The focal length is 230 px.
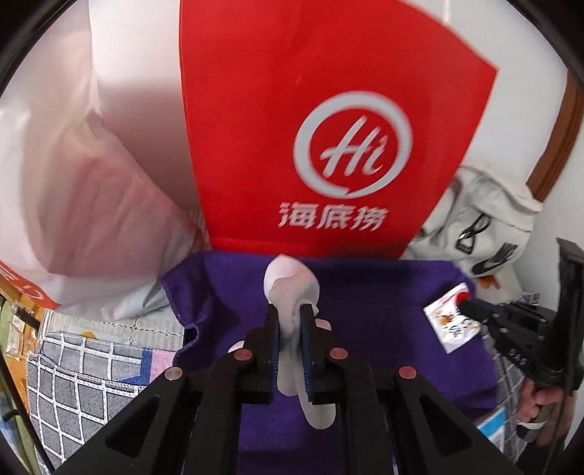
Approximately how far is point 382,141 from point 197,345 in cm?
20.1

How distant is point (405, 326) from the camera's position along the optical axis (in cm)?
22.6

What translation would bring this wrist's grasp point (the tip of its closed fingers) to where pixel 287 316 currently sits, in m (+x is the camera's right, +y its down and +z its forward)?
(0.000, -0.003, -0.019)

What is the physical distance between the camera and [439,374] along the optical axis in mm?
187

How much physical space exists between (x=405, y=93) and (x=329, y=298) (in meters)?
0.204

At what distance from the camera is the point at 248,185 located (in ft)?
0.520

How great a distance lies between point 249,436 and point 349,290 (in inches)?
7.24

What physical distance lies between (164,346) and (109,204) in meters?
0.145

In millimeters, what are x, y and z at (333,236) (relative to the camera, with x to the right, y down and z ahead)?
(43, -16, 210)

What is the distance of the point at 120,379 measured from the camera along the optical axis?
0.150 meters

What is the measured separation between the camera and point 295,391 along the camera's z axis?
108mm

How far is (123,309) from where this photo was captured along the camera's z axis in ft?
0.536

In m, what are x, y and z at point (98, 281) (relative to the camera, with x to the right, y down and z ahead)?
(-0.137, 0.020, 0.118)

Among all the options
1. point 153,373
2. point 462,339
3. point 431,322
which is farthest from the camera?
point 431,322

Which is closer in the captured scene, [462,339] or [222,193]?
[222,193]

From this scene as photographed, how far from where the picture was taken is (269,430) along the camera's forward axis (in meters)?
0.151

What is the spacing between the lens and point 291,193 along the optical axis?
166 millimetres

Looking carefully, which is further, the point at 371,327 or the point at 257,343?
the point at 371,327

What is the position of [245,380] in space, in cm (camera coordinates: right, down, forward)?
(-1.5, 4.3, 6.7)

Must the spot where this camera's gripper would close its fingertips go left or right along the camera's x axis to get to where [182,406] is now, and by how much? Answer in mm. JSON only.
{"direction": "left", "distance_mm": 33}

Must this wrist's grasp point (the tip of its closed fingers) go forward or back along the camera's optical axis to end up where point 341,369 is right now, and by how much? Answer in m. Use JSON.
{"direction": "back", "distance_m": 0.064}

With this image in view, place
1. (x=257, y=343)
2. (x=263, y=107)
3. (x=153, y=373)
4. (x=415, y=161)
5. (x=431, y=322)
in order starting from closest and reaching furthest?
(x=257, y=343) < (x=263, y=107) < (x=415, y=161) < (x=153, y=373) < (x=431, y=322)

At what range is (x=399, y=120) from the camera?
117 mm

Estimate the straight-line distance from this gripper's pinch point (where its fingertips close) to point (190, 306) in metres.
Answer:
0.097

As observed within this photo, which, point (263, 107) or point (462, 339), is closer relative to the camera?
point (263, 107)

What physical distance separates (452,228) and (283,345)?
26.7 centimetres

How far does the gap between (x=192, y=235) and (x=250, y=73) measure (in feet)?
0.550
